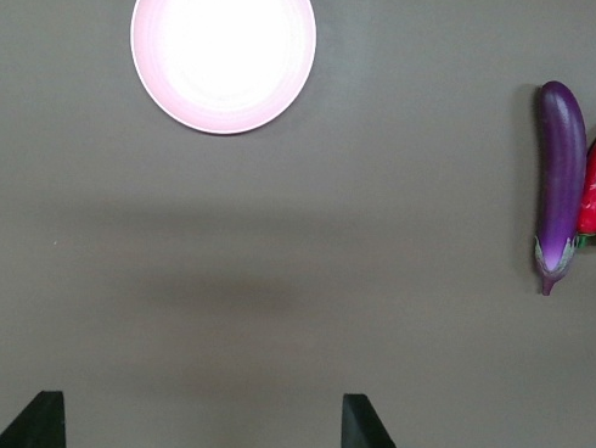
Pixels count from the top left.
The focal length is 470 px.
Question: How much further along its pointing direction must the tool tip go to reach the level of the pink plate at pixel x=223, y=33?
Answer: 37.1cm forward.

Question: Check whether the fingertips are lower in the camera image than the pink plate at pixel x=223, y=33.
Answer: Yes.

